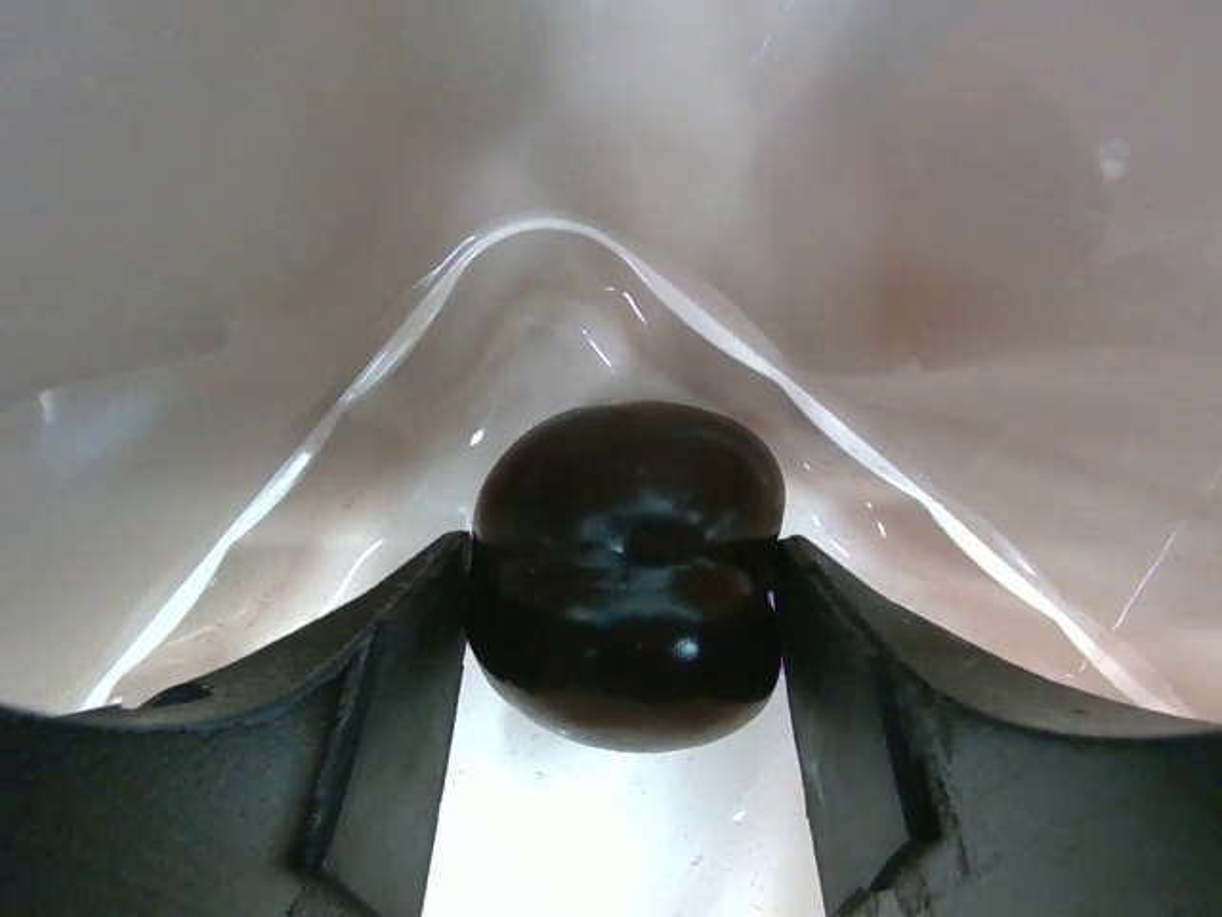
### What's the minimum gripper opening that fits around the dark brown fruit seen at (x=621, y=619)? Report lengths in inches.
2.1 inches.

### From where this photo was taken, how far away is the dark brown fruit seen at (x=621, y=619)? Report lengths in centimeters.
12.2 centimeters.

